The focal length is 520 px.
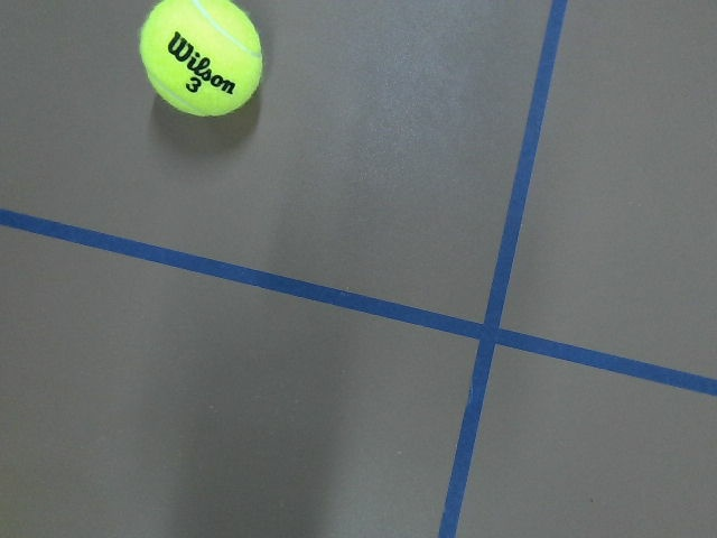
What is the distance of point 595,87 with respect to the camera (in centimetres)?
34.3

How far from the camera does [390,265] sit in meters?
0.329

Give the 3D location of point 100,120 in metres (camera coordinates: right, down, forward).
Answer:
(-0.169, -0.096, 0.337)

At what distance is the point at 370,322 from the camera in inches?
12.80

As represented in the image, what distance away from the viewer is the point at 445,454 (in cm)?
31.7

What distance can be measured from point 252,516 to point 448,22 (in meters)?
0.340

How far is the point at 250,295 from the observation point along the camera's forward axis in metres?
0.326

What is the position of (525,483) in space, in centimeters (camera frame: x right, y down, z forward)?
(10.2, 13.2, 31.6)

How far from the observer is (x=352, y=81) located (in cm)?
34.1

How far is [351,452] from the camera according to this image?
1.038 ft

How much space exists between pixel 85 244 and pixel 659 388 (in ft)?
1.221

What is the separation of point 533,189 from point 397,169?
9.0 cm

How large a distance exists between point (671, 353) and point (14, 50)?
470 millimetres

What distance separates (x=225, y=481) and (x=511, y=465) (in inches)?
6.87

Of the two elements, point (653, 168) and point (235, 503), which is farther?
point (653, 168)

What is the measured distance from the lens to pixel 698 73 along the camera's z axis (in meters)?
0.345

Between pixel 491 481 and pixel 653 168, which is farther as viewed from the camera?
pixel 653 168

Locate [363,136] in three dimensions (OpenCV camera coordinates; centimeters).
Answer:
(0.3, -8.5, 33.7)

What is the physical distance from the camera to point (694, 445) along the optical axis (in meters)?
0.319

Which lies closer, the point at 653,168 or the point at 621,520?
the point at 621,520
